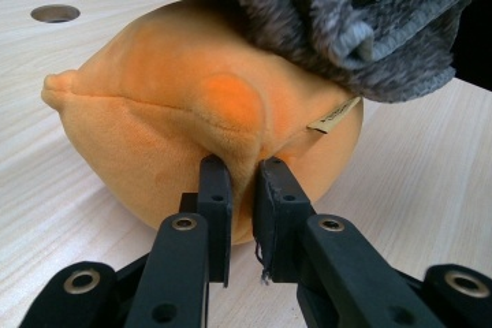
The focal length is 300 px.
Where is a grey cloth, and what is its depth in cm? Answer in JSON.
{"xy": [372, 44], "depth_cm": 9.8}
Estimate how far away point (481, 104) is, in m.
0.298
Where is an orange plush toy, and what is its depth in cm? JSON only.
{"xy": [181, 94], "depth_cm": 9.3}
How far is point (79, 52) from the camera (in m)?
0.276
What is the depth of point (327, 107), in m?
0.107
